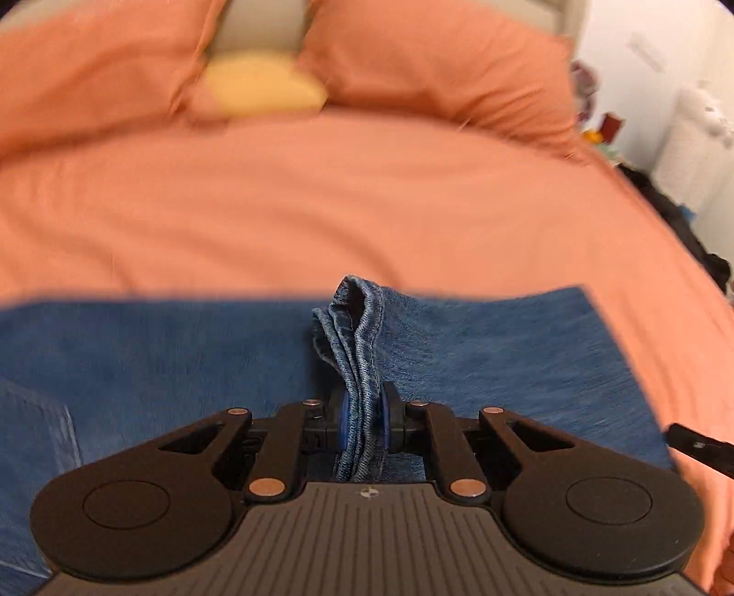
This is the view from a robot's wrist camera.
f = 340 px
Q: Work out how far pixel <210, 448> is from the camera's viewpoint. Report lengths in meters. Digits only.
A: 0.070
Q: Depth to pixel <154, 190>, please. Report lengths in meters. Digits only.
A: 0.324
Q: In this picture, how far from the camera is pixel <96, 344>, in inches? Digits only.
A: 7.0
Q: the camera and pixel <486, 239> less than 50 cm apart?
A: Yes
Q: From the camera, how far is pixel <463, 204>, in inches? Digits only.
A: 15.1
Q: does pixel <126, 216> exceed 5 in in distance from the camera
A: Yes
